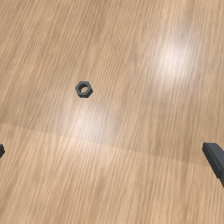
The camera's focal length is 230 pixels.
I want to know how far the nut @ [82, 86] is from the camera. Report lengths in cm.
25.3 cm
Depth reading at the surface at [207, 175] (cm)?
20.4 cm
The nut @ [82, 86] is how far from the surface at [207, 175] (cm)?
15.6 cm
Could you check if the surface at [64, 107] is closer to the camera than 50 cm?
yes
Is the surface at [97, 108] at less than 60 cm from the camera?
yes
Say the depth of the surface at [191, 146]. Report lengths in cm.
21.5 cm
